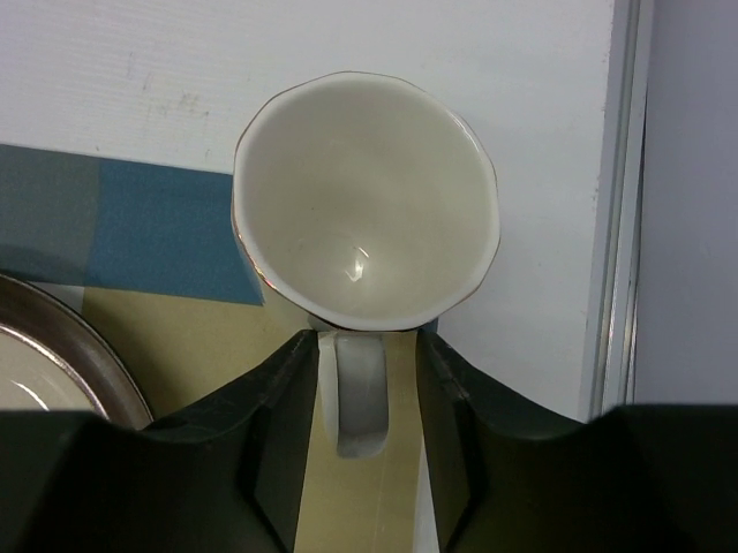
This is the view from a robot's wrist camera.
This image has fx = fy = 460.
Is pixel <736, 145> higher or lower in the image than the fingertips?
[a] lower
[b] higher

b

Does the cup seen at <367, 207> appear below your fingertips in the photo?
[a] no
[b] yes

a

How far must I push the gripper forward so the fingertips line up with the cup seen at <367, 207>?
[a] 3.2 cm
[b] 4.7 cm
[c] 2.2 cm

b

